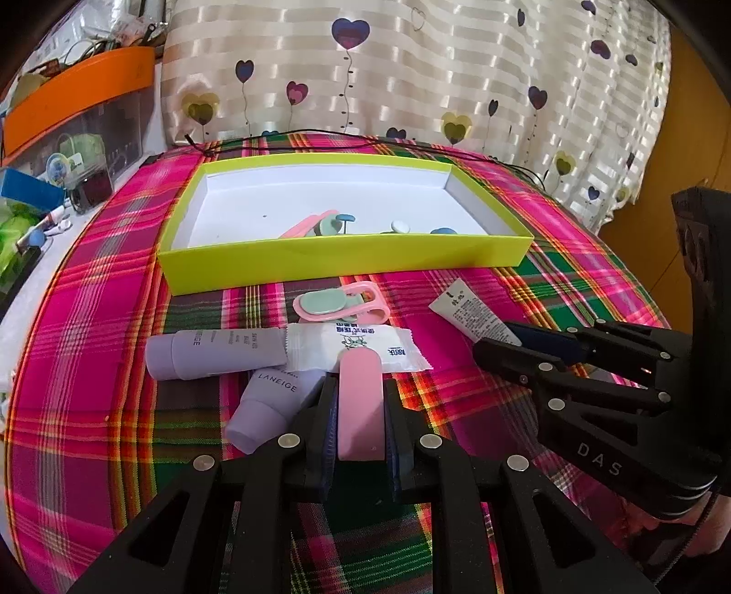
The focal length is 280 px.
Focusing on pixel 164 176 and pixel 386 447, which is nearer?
pixel 386 447

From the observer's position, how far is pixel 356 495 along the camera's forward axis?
0.101m

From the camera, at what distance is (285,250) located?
152 mm

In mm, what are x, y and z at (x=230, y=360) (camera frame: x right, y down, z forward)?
(-59, 21, 115)

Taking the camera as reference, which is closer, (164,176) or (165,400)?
(165,400)

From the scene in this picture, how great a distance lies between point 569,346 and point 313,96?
535 mm

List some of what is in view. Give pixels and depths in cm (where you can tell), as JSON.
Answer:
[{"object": "pink bar", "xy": [360, 402], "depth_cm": 10.7}, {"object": "thin black cable", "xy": [327, 132]}]

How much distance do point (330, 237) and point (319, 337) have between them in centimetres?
5.7

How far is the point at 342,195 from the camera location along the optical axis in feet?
0.840

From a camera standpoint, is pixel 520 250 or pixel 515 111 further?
pixel 515 111

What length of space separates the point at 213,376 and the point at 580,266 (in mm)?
382

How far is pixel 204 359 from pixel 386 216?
0.194 metres

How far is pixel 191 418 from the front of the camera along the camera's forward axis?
0.109 m

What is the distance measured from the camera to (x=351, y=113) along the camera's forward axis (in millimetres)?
430

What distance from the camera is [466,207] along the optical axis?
0.939 ft

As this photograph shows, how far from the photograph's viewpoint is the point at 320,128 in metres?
0.446

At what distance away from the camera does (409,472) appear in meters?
0.070

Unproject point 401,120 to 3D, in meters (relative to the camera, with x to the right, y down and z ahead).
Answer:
(0.076, -0.379, 0.456)
